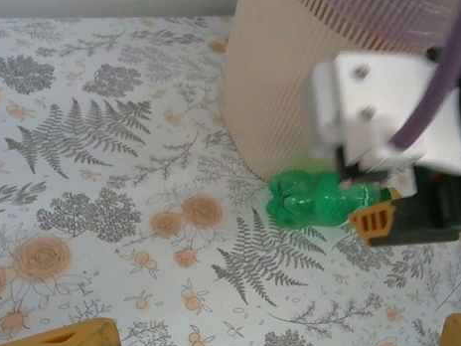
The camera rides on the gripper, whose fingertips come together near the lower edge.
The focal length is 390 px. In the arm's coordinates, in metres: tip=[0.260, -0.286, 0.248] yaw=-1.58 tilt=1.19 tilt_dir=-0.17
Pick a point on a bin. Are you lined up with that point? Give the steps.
Bin: at (276, 71)
Spot straight below the gripper: below the image
Error right in the image ~ 0.038 m
Error up in the image ~ 0.286 m
Image right, in the arm's axes = (cos(yaw), sin(yaw)) = (cos(-1.58), sin(-1.58)) = (-0.009, -1.000)
Image up, in the arm's axes = (-sin(yaw), cos(yaw)) = (1.000, -0.009)
Move = error right * image right + error up * image up = 0.038 * (-0.009, -1.000) + 0.286 * (1.000, -0.009) = (0.286, -0.041) m
Target = tip + move = (0.260, -0.286) + (0.286, -0.041) = (0.546, -0.327) m
Distance to move = sqrt(0.286**2 + (-0.041)**2) = 0.289 m
Lined up (within 0.02 m)? 0.289 >= 0.02, so no
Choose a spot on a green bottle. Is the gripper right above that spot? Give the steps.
Green bottle: at (311, 200)
Spot straight below the gripper: below the image
Error right in the image ~ 0.109 m
Error up in the image ~ 0.219 m
Image right, in the arm's axes = (cos(yaw), sin(yaw)) = (cos(-1.58), sin(-1.58)) = (-0.009, -1.000)
Image up, in the arm's axes = (-sin(yaw), cos(yaw)) = (1.000, -0.009)
Move = error right * image right + error up * image up = 0.109 * (-0.009, -1.000) + 0.219 * (1.000, -0.009) = (0.218, -0.111) m
Target = tip + move = (0.260, -0.286) + (0.218, -0.111) = (0.478, -0.397) m
Distance to move = sqrt(0.218**2 + (-0.111)**2) = 0.245 m
Lined up (within 0.02 m)? 0.245 >= 0.02, so no
